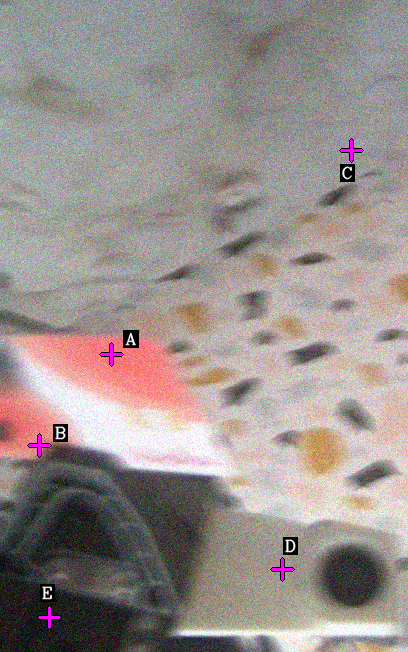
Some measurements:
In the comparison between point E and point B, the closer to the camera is point B.
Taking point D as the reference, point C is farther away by 0.36 meters.
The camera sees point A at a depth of 0.08 meters.
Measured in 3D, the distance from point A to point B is 0.05 meters.
